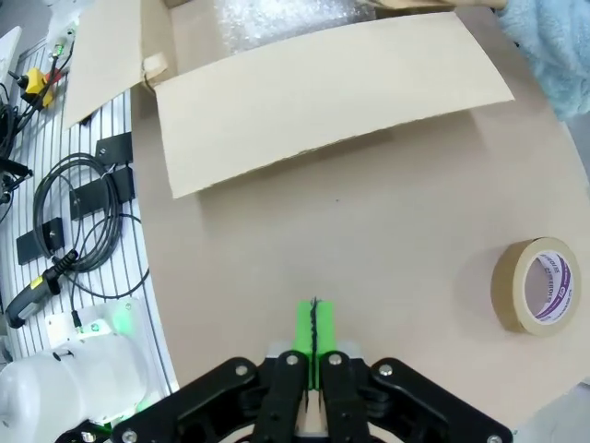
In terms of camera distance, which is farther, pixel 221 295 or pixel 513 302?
pixel 221 295

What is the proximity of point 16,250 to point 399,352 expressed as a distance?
76.2 centimetres

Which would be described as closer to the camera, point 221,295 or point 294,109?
point 294,109

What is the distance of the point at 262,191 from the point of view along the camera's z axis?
1.247ft

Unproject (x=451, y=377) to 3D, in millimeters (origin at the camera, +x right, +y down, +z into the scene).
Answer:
(187, 166, 326)

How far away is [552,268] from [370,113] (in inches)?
11.57

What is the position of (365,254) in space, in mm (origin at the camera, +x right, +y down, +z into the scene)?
(85, 25, 358)

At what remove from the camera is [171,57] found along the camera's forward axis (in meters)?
0.403

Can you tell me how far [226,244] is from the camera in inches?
14.79

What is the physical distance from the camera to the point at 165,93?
0.300m

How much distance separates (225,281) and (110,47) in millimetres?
317

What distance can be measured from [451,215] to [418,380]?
30.4 centimetres

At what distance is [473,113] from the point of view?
1.188 feet

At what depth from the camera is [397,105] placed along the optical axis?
0.270 meters

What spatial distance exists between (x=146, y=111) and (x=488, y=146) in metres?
0.451

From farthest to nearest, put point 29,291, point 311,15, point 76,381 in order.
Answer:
point 29,291 → point 311,15 → point 76,381

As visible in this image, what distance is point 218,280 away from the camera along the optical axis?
37.1 centimetres

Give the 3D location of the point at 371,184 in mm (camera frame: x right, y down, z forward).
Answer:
(96, -53, 367)

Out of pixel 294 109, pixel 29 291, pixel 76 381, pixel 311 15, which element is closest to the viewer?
pixel 294 109

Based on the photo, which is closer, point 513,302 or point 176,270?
point 513,302

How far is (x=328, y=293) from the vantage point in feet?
1.171

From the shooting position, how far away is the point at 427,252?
13.76 inches

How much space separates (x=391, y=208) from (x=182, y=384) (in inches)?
12.50
